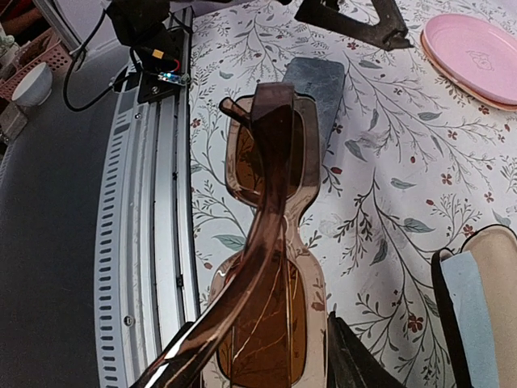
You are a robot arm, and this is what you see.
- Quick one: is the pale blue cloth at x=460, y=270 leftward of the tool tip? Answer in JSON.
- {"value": false}
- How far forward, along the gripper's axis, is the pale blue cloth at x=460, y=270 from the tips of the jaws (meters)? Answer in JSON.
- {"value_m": 0.071}
